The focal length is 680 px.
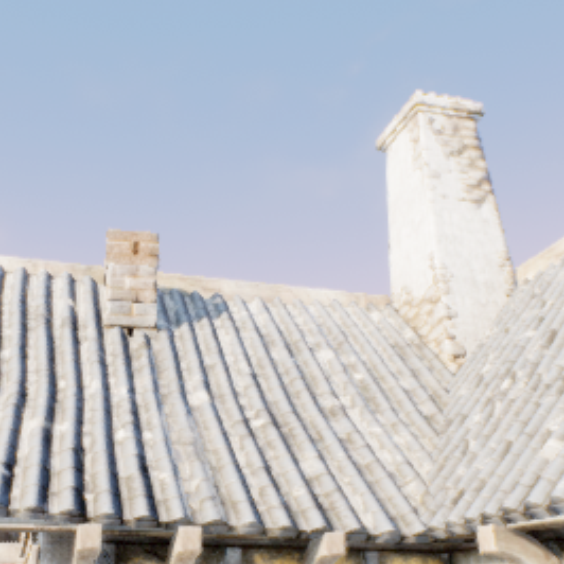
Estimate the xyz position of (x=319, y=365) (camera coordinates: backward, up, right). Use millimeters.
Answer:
(-6822, -865, 329)

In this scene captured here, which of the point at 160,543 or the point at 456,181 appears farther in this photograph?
the point at 456,181

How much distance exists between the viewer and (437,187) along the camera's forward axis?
851 centimetres

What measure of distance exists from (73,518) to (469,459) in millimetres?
2978

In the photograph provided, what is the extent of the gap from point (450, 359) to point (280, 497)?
333 centimetres

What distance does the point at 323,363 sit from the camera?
22.8 ft

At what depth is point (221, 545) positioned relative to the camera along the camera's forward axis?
4.66 m

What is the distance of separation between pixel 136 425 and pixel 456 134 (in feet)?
19.0

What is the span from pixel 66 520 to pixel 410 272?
547 centimetres

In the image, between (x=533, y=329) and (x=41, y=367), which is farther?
(x=533, y=329)

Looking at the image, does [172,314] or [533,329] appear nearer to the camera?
[533,329]

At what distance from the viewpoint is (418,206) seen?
28.0 ft

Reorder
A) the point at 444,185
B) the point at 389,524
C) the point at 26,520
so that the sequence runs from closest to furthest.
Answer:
the point at 26,520 < the point at 389,524 < the point at 444,185

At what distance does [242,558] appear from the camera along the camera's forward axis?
4731 mm

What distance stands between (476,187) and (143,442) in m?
5.47

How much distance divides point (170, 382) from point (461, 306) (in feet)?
11.6

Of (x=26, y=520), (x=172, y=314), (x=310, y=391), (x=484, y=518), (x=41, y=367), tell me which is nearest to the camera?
(x=26, y=520)

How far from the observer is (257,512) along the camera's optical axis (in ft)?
14.7

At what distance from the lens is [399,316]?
8388 mm

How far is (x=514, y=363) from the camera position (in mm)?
6307

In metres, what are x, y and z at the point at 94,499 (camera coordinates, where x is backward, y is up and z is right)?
(-4.16, -1.43, -1.22)

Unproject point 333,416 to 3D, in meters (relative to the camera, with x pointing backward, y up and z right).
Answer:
(-6.07, -1.22, 0.43)

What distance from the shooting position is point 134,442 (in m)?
4.78
